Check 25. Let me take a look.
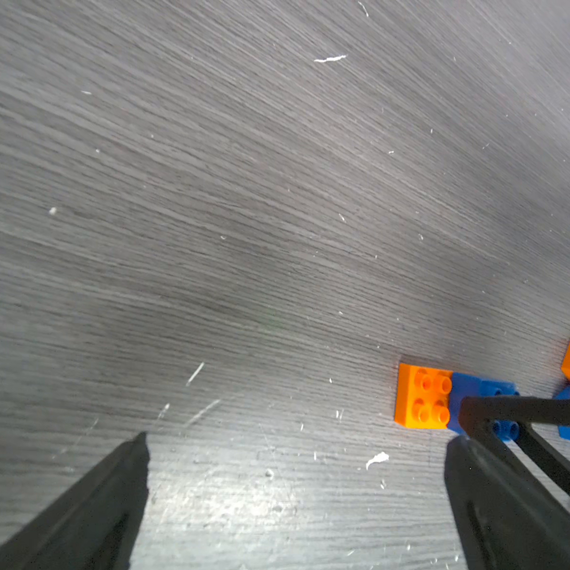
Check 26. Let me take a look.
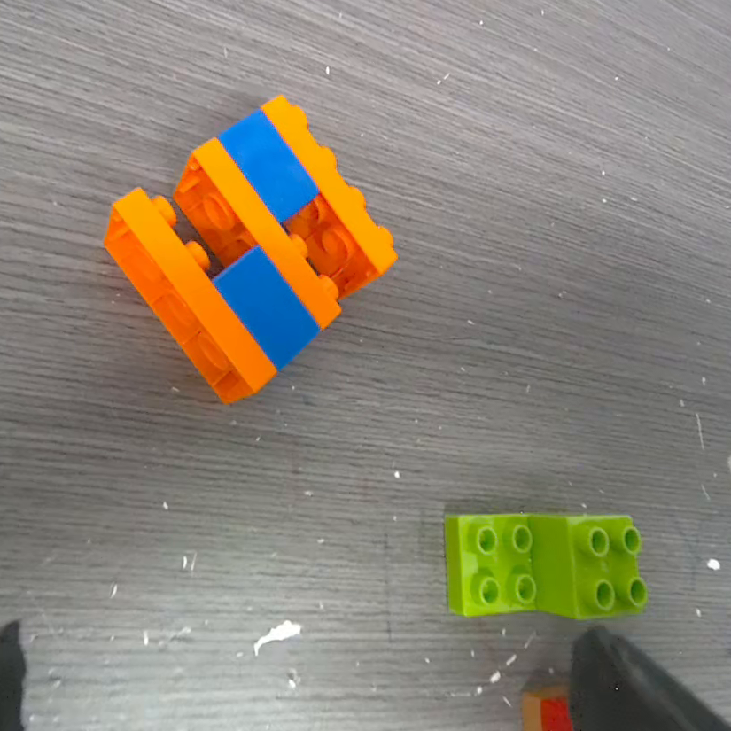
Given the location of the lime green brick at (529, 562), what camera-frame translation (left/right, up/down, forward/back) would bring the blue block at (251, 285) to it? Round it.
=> 0.10 meters right, 0.09 meters down and 0.04 meters forward
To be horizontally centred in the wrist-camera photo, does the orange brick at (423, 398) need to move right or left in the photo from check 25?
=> left
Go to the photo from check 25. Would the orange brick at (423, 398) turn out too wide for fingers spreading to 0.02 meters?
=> yes
